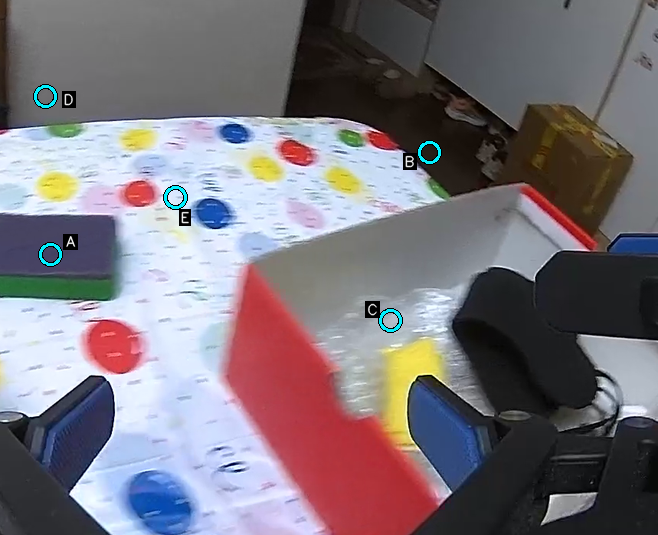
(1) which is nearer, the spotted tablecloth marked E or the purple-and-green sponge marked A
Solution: The purple-and-green sponge
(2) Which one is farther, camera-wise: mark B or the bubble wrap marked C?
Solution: Mark B
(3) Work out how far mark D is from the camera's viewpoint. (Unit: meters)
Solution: 1.103 m
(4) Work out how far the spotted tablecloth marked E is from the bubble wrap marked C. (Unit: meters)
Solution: 0.219 m
